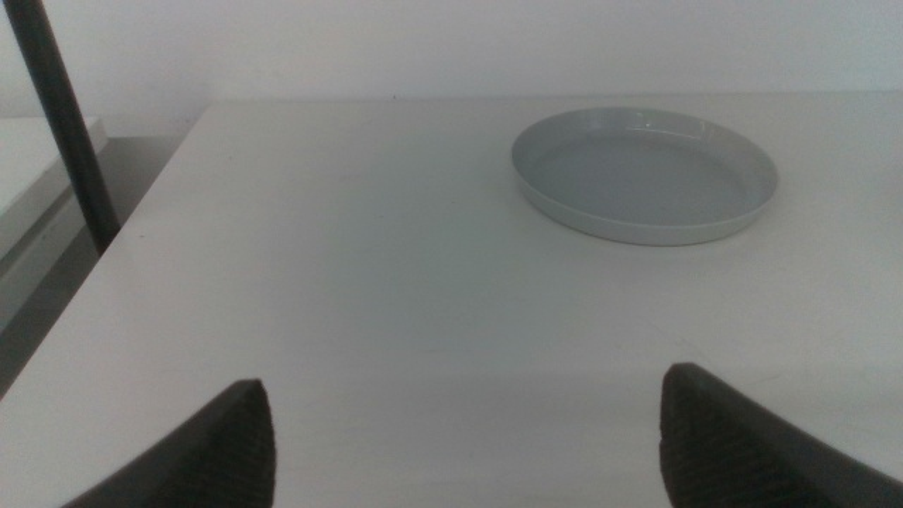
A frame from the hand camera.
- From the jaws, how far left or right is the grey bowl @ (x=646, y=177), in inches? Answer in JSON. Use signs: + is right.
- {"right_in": 5.7}
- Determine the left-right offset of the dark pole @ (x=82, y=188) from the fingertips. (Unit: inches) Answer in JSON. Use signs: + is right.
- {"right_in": -9.6}
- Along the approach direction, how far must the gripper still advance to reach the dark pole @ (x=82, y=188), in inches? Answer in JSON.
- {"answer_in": 12.1}
